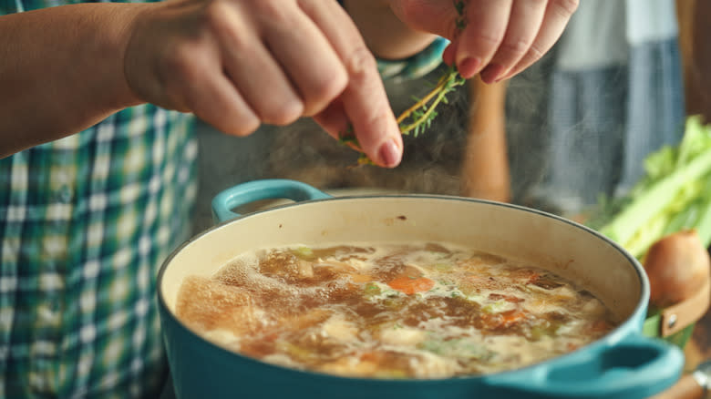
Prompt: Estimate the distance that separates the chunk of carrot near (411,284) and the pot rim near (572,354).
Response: About 159 mm.

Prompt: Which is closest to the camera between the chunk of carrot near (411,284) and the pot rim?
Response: The pot rim.

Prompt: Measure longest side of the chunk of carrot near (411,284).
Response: About 29 mm.

